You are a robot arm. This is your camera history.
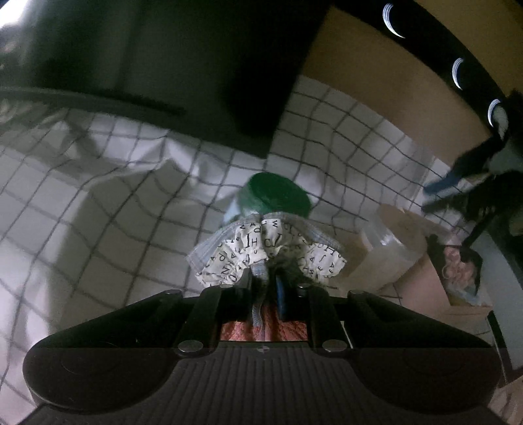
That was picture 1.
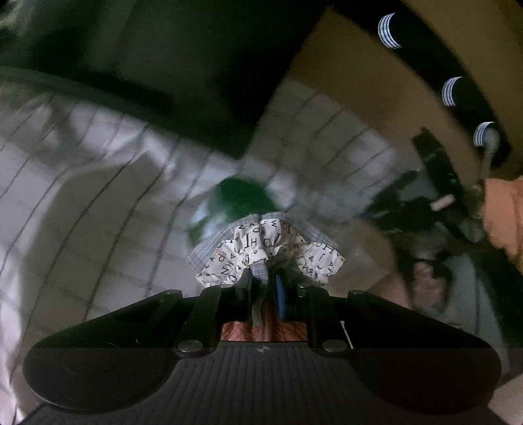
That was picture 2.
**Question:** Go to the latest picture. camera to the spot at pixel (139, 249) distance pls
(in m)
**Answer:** 0.221 m

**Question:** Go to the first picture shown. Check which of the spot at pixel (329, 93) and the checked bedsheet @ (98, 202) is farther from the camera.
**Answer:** The spot at pixel (329, 93)

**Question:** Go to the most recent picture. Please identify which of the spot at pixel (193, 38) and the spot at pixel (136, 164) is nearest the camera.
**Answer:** The spot at pixel (193, 38)

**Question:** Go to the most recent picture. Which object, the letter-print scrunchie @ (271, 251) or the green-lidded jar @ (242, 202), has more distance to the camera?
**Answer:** The green-lidded jar

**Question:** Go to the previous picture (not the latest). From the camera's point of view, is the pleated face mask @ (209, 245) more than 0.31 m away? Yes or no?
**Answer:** No

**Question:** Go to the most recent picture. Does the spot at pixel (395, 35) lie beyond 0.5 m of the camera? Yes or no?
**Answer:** No

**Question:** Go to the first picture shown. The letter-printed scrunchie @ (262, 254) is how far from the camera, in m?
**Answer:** 0.123 m

